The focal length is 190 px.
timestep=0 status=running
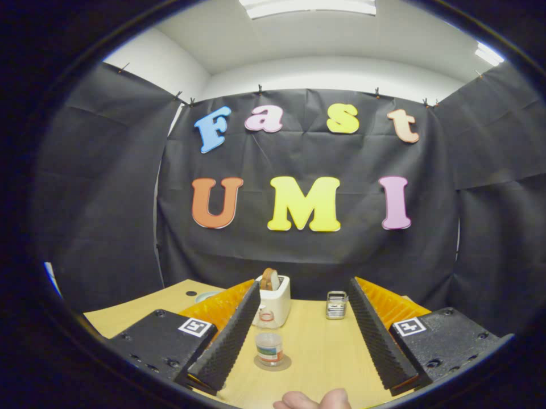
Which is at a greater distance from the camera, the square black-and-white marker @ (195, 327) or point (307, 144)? point (307, 144)
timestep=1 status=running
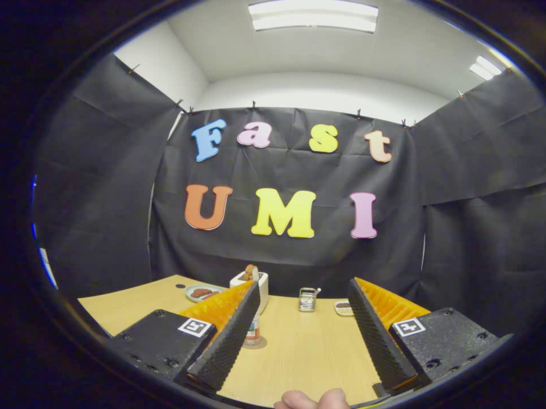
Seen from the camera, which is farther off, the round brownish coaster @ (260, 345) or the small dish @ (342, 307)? the small dish
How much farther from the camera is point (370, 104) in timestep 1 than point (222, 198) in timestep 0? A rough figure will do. 20 cm
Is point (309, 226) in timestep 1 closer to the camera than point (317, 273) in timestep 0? no
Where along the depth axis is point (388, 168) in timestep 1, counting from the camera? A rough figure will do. ~98 cm
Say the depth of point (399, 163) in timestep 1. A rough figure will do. ~96 cm
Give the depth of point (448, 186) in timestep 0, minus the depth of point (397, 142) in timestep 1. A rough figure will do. -35 cm
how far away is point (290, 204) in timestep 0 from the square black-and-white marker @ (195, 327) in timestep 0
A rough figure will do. ~83 cm
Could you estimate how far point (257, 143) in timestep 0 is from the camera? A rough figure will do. ~103 cm
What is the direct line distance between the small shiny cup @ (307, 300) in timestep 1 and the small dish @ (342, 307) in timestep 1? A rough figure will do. ~16 cm
